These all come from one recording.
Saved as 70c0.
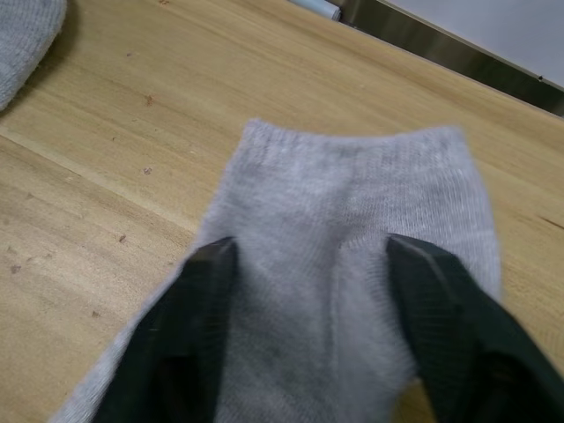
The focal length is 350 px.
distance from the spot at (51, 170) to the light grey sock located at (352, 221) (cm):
10.7
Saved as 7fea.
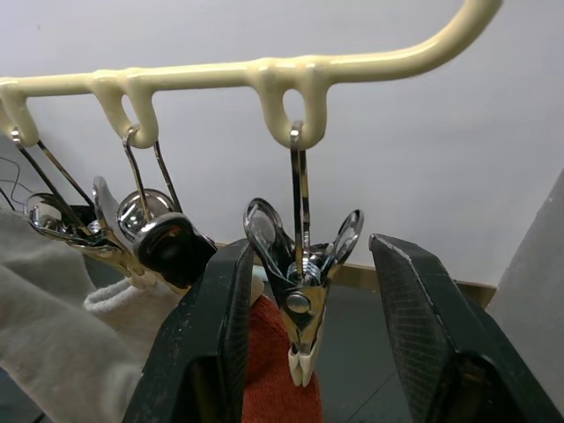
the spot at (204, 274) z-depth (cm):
8.0
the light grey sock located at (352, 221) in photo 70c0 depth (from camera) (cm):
11.2
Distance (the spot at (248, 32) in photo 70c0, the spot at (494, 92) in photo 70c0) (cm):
11.0
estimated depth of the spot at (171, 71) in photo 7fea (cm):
10.1
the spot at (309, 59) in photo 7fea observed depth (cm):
8.8
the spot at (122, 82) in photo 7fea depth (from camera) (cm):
10.7
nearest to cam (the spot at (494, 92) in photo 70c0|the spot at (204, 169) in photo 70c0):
spot at (204, 169) in photo 70c0
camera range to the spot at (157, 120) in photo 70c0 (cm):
13.4
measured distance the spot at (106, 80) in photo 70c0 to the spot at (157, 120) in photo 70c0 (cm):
2.9
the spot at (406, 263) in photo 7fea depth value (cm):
8.0
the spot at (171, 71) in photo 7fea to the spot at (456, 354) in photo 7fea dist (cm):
10.0
